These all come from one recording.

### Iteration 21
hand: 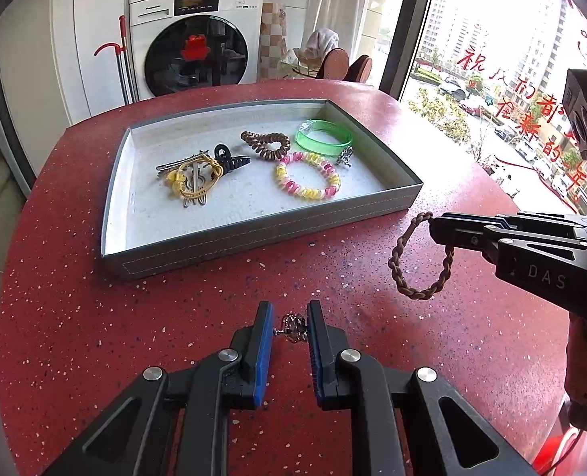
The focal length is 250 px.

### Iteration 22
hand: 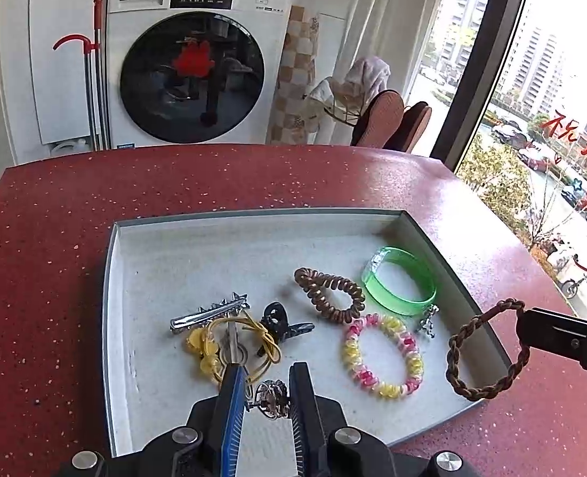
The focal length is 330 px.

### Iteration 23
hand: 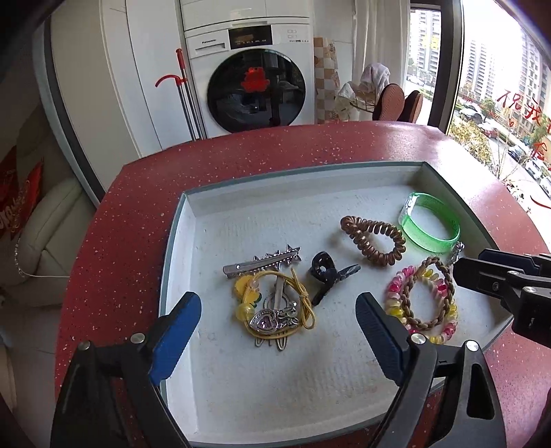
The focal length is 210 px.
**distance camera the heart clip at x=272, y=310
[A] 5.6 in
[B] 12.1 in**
A

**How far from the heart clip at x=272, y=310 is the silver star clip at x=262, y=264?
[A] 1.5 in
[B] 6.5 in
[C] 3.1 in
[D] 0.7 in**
A

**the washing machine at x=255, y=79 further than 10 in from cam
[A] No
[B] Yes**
B

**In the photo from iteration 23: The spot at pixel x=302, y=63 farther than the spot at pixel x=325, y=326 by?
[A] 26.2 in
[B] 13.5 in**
A

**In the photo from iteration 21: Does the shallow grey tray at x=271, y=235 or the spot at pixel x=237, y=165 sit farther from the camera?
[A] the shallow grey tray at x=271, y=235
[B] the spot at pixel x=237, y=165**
B

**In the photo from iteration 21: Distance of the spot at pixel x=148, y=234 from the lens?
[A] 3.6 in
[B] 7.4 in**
B

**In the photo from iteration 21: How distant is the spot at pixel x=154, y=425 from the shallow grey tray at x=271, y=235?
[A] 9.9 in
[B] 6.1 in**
B

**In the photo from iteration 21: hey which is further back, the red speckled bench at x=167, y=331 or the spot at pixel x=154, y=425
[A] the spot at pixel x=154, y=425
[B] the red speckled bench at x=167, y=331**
B

